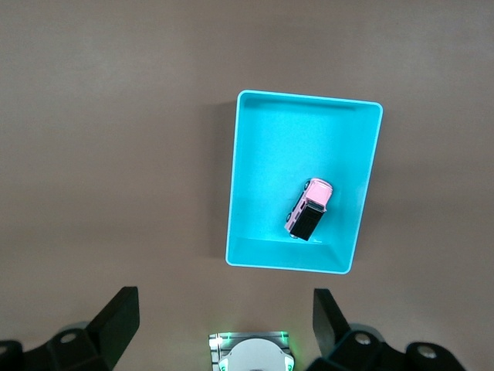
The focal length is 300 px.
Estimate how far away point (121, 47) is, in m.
0.553
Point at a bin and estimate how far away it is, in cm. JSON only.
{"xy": [262, 169], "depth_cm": 61.7}
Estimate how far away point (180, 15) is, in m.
0.538
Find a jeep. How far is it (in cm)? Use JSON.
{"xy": [310, 208], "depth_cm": 58.5}
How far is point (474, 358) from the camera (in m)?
0.759
